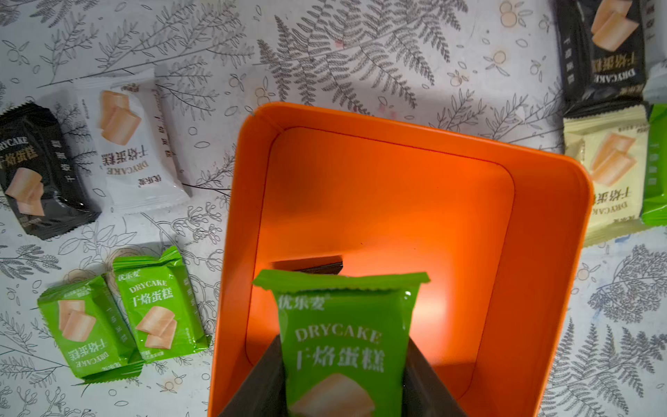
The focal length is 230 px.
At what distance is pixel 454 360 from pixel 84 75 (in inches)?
13.55

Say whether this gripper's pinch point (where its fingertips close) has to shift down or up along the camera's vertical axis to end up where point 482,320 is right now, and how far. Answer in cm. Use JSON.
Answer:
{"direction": "down", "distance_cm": 3.1}

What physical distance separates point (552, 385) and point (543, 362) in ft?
0.348

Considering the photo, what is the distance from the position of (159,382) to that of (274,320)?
0.366 ft

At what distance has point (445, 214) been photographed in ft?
0.578

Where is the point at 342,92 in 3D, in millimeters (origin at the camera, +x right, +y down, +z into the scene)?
(3, -79, 169)

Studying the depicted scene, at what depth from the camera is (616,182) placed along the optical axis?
15.9 cm

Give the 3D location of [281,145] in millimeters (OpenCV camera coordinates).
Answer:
(-41, -44, 171)

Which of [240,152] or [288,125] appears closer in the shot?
[240,152]

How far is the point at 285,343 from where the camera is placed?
0.071 m

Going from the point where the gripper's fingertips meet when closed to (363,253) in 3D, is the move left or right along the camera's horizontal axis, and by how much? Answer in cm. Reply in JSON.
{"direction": "right", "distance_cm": 2.0}

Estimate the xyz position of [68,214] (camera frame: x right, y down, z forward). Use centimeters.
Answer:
(-19.3, 0.3, 16.9)

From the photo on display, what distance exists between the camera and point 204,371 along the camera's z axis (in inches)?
7.61

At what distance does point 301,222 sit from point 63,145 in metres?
0.181

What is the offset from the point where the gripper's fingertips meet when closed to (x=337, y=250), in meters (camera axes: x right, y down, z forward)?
(0.000, -0.022, 0.084)

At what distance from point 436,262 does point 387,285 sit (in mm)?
129

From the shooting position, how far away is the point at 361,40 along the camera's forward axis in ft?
0.544

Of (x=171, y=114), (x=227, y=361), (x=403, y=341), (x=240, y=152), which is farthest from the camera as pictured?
(x=171, y=114)

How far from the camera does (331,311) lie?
0.069m

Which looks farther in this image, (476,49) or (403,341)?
(476,49)

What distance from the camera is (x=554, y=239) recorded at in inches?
5.22

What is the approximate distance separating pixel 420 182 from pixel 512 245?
0.076m

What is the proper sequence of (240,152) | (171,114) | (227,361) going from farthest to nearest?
(171,114) > (227,361) > (240,152)

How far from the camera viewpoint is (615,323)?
0.615 feet

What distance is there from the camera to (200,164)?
0.176m

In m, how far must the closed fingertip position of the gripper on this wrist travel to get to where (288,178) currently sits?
0.112

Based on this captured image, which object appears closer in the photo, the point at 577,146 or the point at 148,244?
the point at 577,146
